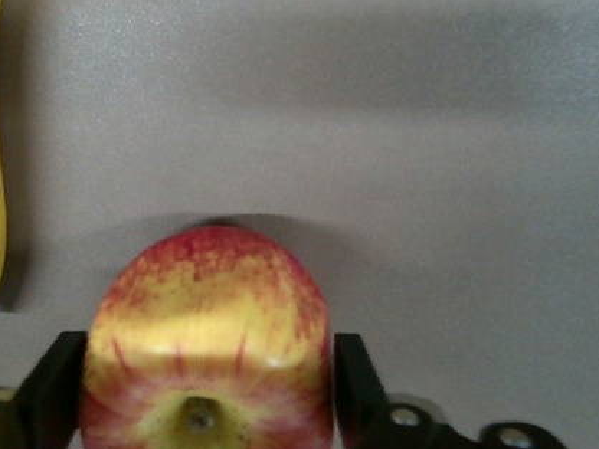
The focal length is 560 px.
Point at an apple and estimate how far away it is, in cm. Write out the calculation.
Location: (206, 402)
Edge pixels: (84, 364), (329, 364)
Size in pixels = 329 - 84 = 245 px
True size ~ 6.0 cm
Depth = focal length * true size / size in pixels = 560 * 6.0 / 245 = 13.7 cm
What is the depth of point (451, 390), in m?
0.189
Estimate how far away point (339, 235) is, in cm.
18.1
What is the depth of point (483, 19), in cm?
16.4
